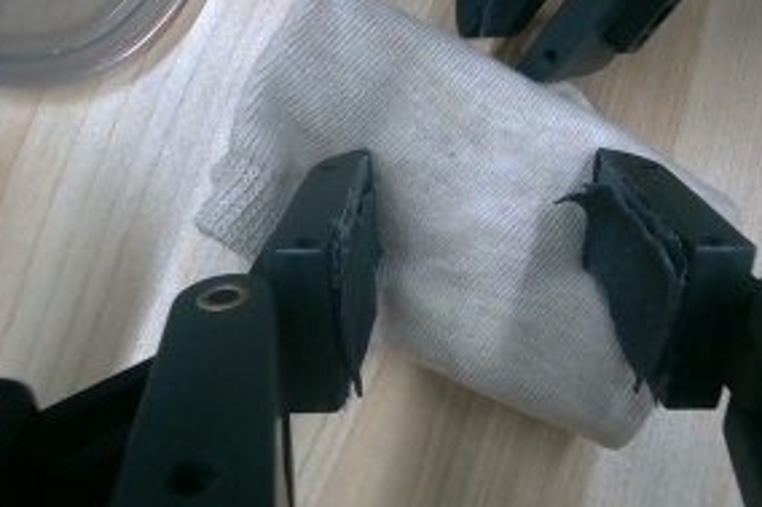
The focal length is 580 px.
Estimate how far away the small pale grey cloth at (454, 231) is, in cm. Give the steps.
Real span ≈ 5.2 cm
Edges: (396, 349), (528, 82)
Span in the image = sqrt((528 - 396)^2 + (349 - 82)^2) = 298 px
Depth = focal length * real span / span in the image = 580 * 5.2 / 298 = 10.1 cm
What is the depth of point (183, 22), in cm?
13.5
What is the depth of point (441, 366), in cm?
10.4
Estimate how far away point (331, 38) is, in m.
0.097
